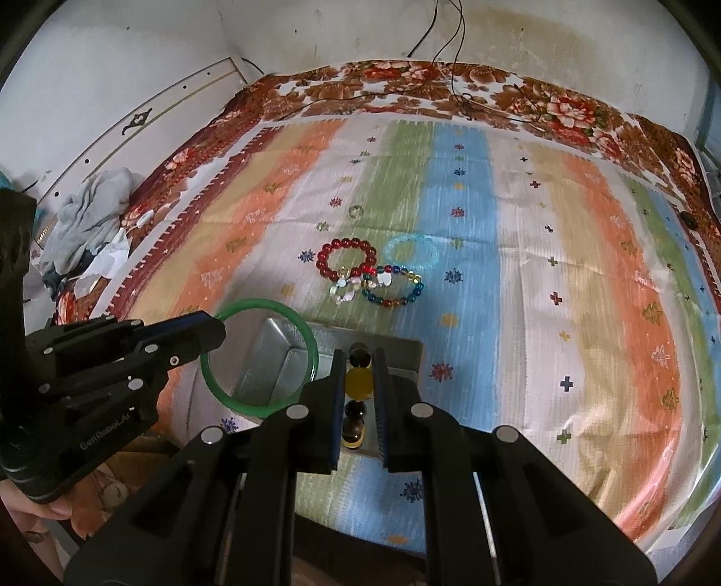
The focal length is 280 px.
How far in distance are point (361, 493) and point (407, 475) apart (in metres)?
0.044

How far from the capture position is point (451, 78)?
70.3 centimetres

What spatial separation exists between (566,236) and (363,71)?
3.072ft

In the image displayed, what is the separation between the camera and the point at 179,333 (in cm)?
12.0

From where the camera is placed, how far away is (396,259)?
1.139 ft

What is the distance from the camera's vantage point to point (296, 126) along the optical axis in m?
0.643

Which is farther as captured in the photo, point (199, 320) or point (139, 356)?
point (199, 320)

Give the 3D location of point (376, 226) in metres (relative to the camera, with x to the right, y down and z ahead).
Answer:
(0.023, -0.093, 0.385)

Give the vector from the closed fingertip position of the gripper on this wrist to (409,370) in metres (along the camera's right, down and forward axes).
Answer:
(0.037, 0.024, 0.075)

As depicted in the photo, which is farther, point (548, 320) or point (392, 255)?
point (392, 255)

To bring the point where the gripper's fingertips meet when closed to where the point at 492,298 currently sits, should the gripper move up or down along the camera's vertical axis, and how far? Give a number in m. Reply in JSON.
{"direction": "up", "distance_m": 0.029}

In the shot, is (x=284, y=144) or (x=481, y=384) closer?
(x=481, y=384)

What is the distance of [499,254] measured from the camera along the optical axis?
0.330m

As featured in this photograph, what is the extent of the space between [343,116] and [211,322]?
70.5 centimetres

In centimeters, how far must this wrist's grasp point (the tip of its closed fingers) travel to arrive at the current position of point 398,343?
9.2

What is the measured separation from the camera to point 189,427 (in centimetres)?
24.4

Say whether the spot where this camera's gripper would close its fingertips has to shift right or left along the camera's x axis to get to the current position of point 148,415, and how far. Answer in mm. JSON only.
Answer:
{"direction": "left", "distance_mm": 84}

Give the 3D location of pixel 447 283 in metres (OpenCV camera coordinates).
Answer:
(0.104, -0.010, 0.318)

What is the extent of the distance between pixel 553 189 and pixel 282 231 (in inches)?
19.01

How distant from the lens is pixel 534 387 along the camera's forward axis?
22.7 cm

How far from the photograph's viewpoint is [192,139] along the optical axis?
0.744 metres

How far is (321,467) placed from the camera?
60 millimetres

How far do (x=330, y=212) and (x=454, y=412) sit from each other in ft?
1.083

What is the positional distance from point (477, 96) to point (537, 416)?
88.0 centimetres

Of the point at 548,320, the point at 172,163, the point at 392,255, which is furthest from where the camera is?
the point at 172,163

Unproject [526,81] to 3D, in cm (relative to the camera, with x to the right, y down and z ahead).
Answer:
(55.8, -70.9, 59.8)

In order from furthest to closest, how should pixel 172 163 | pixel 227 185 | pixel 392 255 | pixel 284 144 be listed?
1. pixel 172 163
2. pixel 284 144
3. pixel 227 185
4. pixel 392 255
